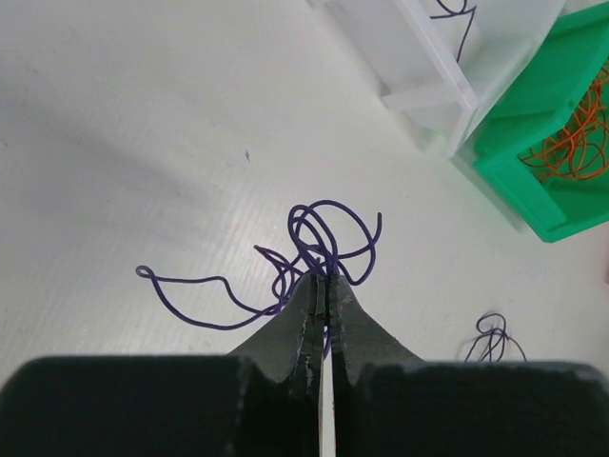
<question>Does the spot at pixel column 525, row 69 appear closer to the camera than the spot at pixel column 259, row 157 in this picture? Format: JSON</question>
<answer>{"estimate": false}</answer>
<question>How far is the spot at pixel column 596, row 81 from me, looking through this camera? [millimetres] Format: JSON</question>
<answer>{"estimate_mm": 368}</answer>
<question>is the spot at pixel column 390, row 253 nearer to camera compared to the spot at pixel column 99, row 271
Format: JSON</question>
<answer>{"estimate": false}</answer>
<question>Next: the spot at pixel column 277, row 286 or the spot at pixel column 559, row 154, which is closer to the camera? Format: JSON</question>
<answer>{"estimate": "spot at pixel column 277, row 286"}</answer>
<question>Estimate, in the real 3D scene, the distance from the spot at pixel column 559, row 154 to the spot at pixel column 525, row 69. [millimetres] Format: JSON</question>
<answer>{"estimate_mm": 89}</answer>
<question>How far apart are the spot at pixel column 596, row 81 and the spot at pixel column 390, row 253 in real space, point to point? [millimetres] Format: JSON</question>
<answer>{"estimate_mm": 261}</answer>
